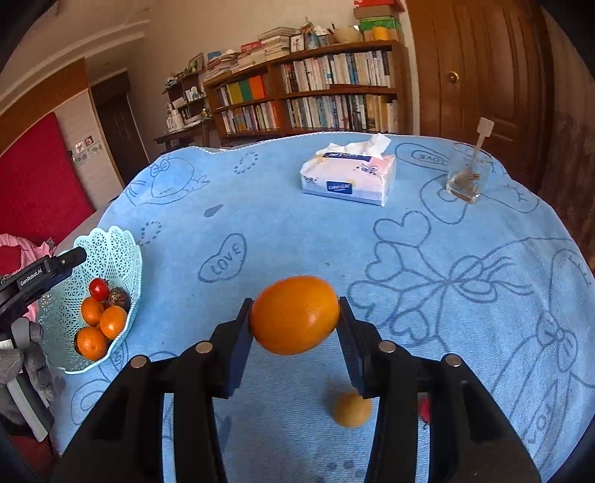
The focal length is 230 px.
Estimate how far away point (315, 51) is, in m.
0.930
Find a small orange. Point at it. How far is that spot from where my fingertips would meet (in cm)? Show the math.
Where the fingertips would meet: at (297, 308), depth ≈ 12.9 cm
Small orange: at (294, 314), depth ≈ 9.2 cm
Forward = object depth - fingertip depth = 9.2 - 12.9 = -3.7 cm
Right of the fingertips ≈ -0.2 cm
Down from the fingertips ≈ -0.8 cm
Total distance = sqrt(forward^2 + right^2 + down^2) = sqrt((-3.7)^2 + (-0.2)^2 + (-0.8)^2) = 3.8 cm
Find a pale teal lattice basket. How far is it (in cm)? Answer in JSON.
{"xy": [114, 259], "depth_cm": 25.9}
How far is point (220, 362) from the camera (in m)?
0.067
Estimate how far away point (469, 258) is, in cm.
19.9
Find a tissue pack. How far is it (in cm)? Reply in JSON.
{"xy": [362, 178], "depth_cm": 27.8}
